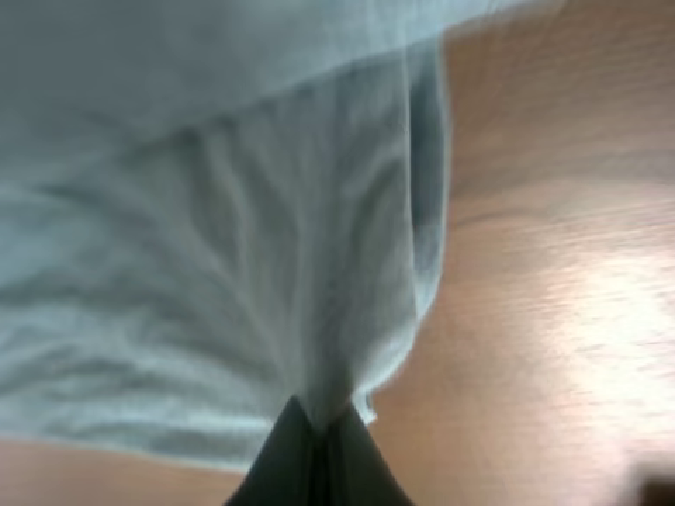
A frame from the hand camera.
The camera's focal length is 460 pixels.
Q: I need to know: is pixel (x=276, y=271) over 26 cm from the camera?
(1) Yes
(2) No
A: 2
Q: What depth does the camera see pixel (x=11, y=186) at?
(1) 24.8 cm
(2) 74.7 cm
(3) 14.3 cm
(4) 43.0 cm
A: 3
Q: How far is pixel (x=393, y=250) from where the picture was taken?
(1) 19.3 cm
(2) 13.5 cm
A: 2
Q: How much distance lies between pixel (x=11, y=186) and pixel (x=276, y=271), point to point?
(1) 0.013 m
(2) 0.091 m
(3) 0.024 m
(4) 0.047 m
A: 2
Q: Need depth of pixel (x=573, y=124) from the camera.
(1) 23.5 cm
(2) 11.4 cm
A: 2
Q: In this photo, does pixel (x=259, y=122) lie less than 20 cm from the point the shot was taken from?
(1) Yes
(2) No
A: 1
